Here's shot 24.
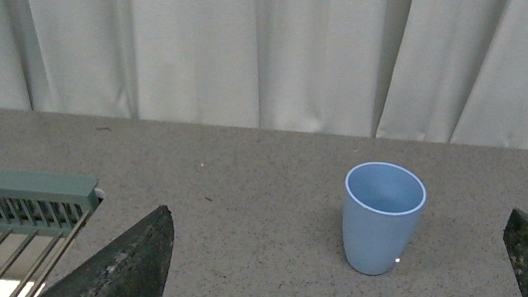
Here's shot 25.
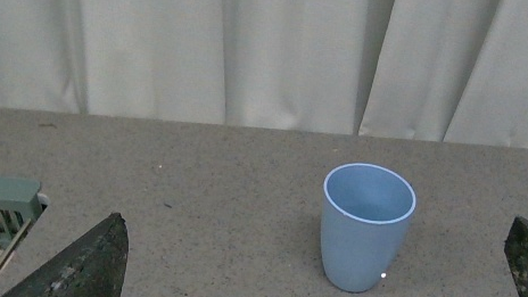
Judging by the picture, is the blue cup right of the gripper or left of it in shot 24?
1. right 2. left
1. right
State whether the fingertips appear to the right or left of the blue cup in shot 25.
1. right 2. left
2. left
